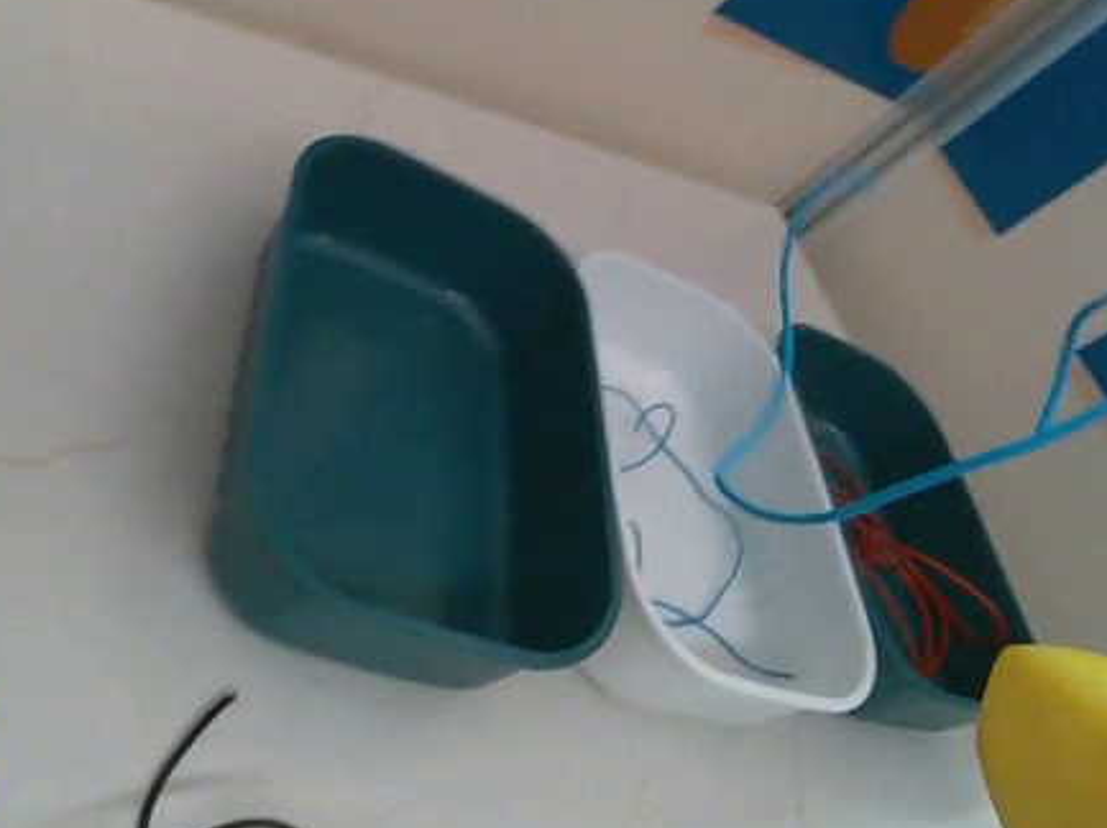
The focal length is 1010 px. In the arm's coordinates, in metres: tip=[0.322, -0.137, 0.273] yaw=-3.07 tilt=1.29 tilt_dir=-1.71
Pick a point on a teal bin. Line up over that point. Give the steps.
Teal bin: pixel (415, 527)
Spot straight below the gripper: below the image
Gap right in the image ≈ 0.145 m
Gap up in the image ≈ 0.206 m
Image right, in the arm's axes = (cos(yaw), sin(yaw)) = (cos(-3.07), sin(-3.07)) = (-0.997, -0.072)
Image up, in the arm's axes = (-sin(yaw), cos(yaw)) = (0.072, -0.997)
Move = gap right × image right + gap up × image up = 0.145 × (-0.997, -0.072) + 0.206 × (0.072, -0.997) = (-0.130, -0.216) m
New position = tip + move = (0.322, -0.137) + (-0.130, -0.216) = (0.192, -0.353) m
Length of the move = √((-0.130)² + (-0.216)²) = 0.252 m
Lined up already (within 0.02 m)? 0.252 ≥ 0.02, so no
